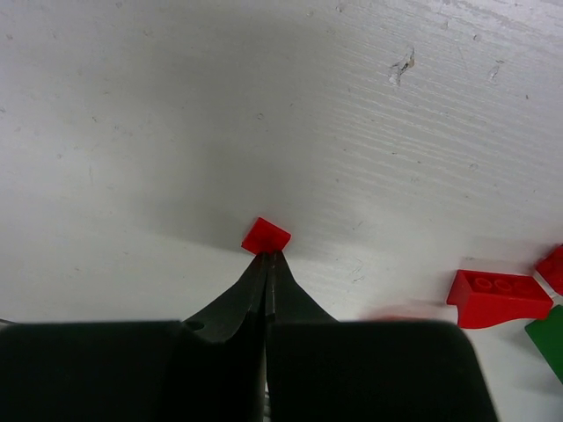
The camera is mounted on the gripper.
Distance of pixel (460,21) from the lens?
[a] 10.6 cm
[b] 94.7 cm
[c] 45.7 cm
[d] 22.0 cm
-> [a]
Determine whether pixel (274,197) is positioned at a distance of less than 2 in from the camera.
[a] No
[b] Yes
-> [a]
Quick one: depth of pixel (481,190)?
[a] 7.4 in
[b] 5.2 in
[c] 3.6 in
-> [b]
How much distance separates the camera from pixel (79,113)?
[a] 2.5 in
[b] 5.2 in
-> [b]
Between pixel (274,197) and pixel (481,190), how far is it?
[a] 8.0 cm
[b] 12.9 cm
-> [a]
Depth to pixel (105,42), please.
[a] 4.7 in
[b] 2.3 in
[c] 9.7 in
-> [a]
